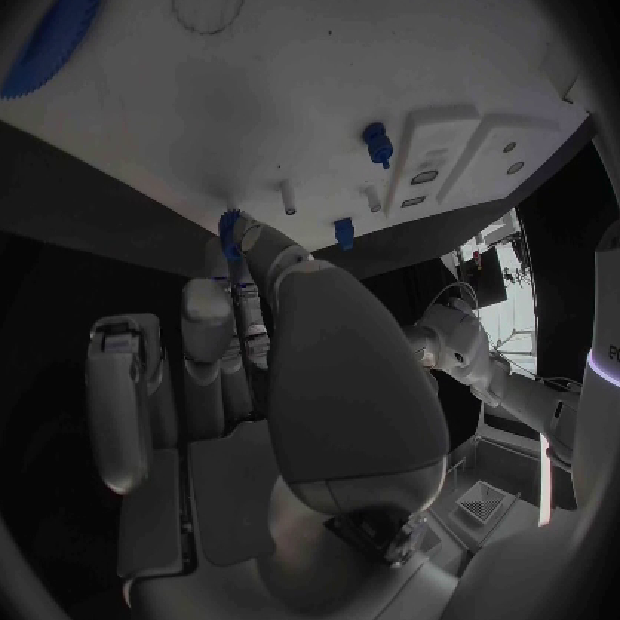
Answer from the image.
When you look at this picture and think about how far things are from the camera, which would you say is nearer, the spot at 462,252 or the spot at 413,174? spot at 413,174
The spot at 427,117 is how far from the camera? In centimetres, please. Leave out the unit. 8.4
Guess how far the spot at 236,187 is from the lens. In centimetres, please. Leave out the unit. 11.4
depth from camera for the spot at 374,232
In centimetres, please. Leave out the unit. 26.4
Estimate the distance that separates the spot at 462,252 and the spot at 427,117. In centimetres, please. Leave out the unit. 182.8
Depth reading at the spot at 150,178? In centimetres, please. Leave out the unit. 7.8
